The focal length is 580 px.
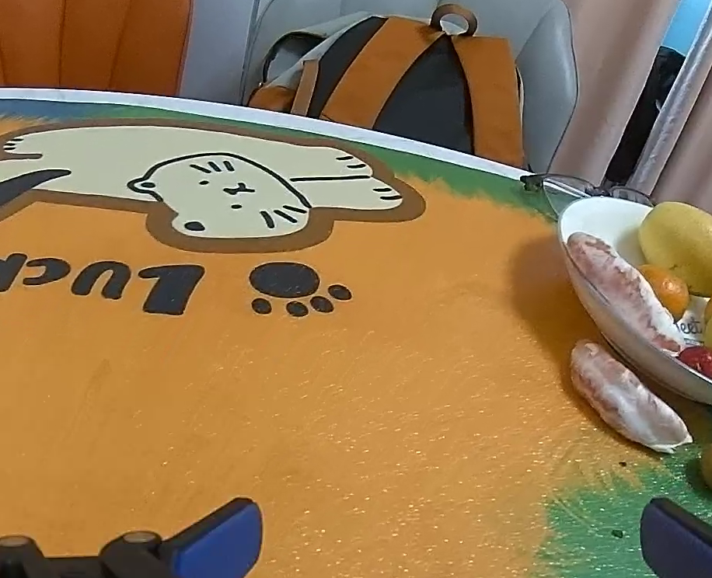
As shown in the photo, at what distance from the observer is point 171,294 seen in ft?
0.925

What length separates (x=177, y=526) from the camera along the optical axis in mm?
185

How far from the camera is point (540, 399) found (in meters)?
0.268

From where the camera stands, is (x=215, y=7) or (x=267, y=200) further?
(x=215, y=7)

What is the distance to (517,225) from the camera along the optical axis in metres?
0.412

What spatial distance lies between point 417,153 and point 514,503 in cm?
33.3

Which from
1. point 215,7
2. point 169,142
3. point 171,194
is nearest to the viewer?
point 171,194

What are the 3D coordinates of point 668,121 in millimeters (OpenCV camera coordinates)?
(872, -513, 1444)

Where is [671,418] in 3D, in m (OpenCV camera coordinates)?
(0.150, 0.060, 0.242)

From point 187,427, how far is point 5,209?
0.215m

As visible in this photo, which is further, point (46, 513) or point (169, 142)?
point (169, 142)

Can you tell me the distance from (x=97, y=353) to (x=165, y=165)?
0.609ft

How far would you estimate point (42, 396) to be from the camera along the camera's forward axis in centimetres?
21.7

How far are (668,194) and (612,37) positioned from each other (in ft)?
1.742

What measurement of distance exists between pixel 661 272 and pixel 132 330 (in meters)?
0.290

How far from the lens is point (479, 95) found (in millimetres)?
702

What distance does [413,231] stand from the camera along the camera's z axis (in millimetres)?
373

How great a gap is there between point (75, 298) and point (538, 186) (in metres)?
0.347

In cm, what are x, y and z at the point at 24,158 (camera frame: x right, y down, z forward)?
(-24.9, -10.3, 37.2)

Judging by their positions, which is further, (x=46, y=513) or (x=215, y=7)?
(x=215, y=7)

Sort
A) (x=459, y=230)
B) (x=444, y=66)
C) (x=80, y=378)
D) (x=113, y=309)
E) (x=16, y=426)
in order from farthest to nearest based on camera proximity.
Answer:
1. (x=444, y=66)
2. (x=459, y=230)
3. (x=113, y=309)
4. (x=80, y=378)
5. (x=16, y=426)

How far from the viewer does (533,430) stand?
251 mm

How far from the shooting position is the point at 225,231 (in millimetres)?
334
